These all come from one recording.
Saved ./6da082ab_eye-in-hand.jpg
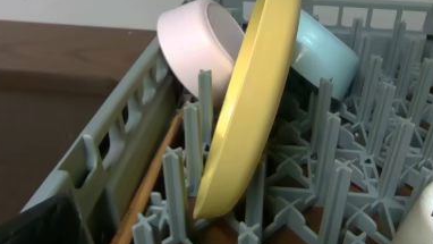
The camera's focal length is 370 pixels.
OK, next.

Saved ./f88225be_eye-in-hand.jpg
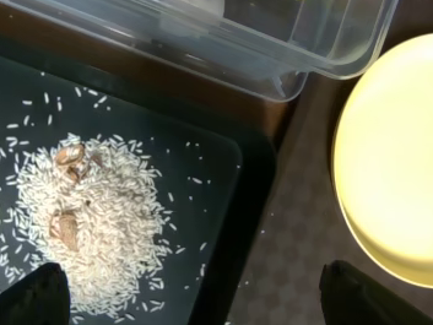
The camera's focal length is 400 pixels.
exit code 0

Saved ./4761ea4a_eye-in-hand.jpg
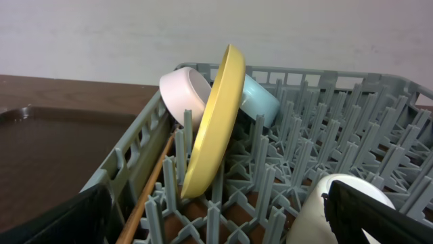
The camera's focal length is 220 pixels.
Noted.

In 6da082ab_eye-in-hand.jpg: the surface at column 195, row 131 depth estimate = 285 mm
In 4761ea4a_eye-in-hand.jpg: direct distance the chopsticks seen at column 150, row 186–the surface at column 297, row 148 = 240 mm
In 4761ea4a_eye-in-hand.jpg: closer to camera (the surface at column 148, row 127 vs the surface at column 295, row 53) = the surface at column 148, row 127
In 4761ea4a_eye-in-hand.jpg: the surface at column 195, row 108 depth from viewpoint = 346 mm
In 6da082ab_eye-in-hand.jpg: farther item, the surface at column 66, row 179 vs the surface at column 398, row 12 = the surface at column 398, row 12
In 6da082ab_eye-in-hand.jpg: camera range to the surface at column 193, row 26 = 347 mm
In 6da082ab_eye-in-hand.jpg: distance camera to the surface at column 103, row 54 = 557 mm
